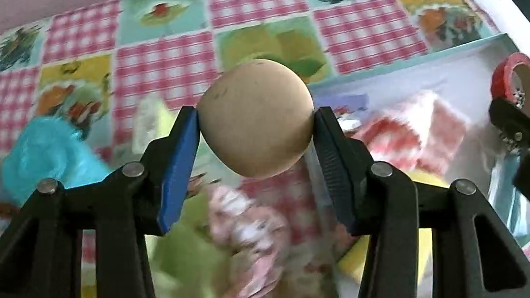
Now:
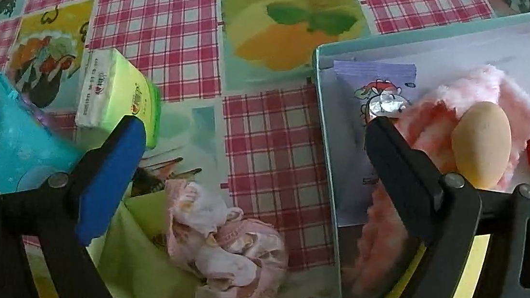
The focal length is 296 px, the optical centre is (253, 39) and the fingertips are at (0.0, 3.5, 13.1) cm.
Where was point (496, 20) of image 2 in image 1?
[431, 55]
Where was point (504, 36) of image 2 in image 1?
[438, 66]
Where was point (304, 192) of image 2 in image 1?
[294, 188]
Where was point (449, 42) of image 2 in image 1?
[394, 75]
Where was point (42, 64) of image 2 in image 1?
[70, 109]
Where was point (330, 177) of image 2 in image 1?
[311, 176]
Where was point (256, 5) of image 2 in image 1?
[247, 58]
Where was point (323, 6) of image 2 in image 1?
[297, 56]
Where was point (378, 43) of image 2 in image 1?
[338, 81]
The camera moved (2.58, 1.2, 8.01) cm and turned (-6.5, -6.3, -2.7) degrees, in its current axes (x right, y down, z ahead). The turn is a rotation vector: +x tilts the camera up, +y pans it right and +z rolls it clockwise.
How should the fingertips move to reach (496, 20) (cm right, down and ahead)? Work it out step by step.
Same point in image 1: (431, 55)
Lens distortion: too large to triangulate
Depth ≈ 16.6 cm
Right of the camera ≈ 18.2 cm
Down from the camera ≈ -1.4 cm
From the fingertips = (right, down, depth) - fingertips = (18.2, -1.4, 16.6) - (0.0, 3.5, 13.1) = (18.2, -4.9, 3.5) cm
Between the fingers? no
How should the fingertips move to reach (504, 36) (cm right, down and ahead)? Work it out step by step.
Same point in image 1: (438, 66)
Lens distortion: too large to triangulate
Depth ≈ 18.0 cm
Right of the camera ≈ 20.8 cm
Down from the camera ≈ -0.2 cm
From the fingertips = (right, down, depth) - fingertips = (20.8, -0.2, 18.0) - (0.0, 3.5, 13.1) = (20.8, -3.7, 4.9) cm
Between the fingers? no
